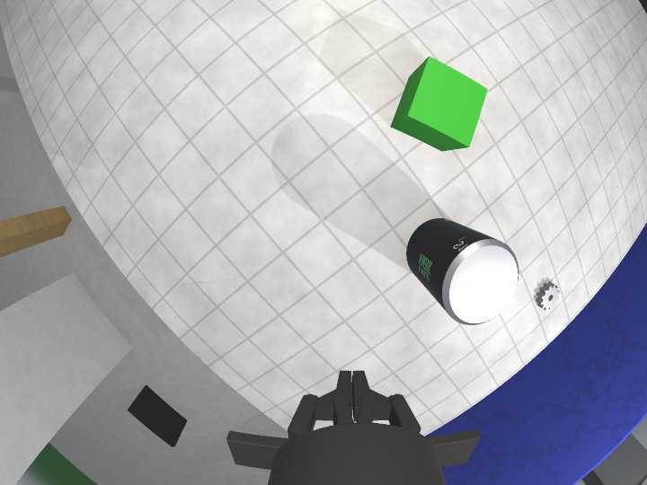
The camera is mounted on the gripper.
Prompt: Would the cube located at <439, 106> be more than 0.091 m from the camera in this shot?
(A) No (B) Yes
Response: (B)

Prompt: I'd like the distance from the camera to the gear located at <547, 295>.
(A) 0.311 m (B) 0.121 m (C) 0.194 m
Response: (A)

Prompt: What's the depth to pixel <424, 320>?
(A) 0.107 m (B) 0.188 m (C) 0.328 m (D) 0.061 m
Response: (C)

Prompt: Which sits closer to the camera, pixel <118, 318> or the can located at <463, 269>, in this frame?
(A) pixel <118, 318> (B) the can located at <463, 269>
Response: (B)

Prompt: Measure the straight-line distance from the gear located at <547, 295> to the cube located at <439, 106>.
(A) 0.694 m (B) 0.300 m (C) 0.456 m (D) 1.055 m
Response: (B)

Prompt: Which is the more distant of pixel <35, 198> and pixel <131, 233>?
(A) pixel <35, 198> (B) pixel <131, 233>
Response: (A)

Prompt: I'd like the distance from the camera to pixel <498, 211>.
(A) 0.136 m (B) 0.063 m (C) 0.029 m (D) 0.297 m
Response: (D)

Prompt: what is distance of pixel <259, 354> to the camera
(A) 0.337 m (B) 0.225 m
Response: (A)

